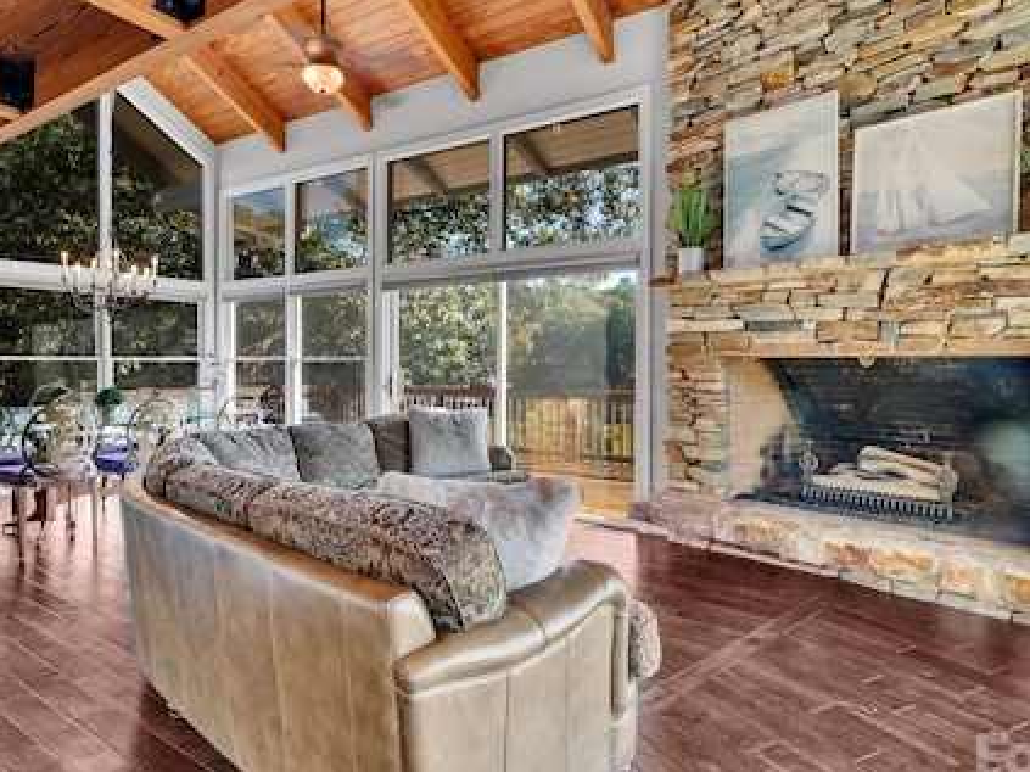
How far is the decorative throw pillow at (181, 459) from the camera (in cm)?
254.1
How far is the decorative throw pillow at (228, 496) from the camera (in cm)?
218.0
